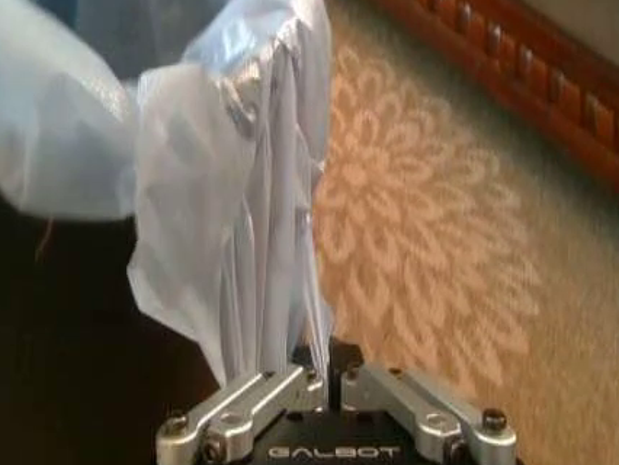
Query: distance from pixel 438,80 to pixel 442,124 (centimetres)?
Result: 8.7 centimetres.
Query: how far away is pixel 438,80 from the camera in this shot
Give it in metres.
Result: 0.726 metres.
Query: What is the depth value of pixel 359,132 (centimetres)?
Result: 60.4 centimetres.
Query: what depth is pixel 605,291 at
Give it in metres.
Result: 0.555 metres.
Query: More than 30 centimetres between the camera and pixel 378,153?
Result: Yes.
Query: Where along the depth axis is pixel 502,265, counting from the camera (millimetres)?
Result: 536 millimetres.
